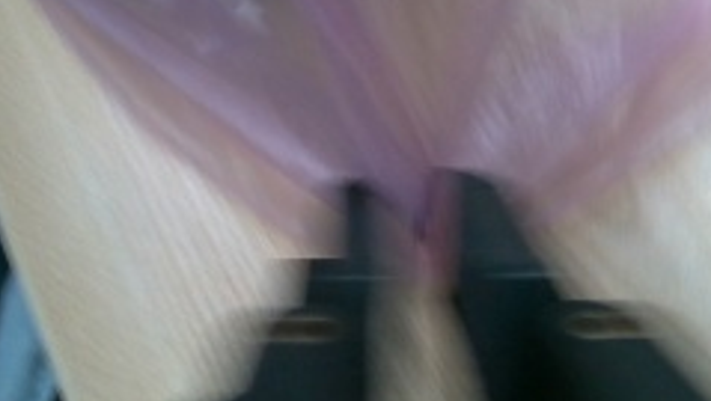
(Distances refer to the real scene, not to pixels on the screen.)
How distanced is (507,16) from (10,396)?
18.0cm

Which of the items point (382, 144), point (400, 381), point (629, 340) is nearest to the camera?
point (629, 340)

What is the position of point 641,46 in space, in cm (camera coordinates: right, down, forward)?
(6.0, -3.3, 13.4)

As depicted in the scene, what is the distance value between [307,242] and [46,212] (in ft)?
0.220

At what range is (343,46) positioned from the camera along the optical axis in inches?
5.62

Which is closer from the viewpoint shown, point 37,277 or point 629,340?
point 629,340

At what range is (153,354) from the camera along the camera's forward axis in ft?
0.447

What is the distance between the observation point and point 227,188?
140mm

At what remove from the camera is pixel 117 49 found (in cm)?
16.0

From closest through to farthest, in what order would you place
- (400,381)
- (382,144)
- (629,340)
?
1. (629,340)
2. (400,381)
3. (382,144)

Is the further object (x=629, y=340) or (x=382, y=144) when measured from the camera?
(x=382, y=144)

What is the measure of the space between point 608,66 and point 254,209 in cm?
7.9

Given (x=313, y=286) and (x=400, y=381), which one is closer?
(x=313, y=286)

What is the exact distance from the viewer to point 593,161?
124 mm

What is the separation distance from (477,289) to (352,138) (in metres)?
0.062

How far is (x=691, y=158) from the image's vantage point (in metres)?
0.134

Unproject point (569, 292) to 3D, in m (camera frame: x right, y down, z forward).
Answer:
(0.025, 0.011, 0.076)

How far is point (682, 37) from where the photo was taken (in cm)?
13.3

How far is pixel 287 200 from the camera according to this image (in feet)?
0.434

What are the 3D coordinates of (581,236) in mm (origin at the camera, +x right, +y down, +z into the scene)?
(46, 7, 131)

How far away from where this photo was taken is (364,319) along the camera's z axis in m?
0.074

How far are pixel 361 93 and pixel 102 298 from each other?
2.83 inches
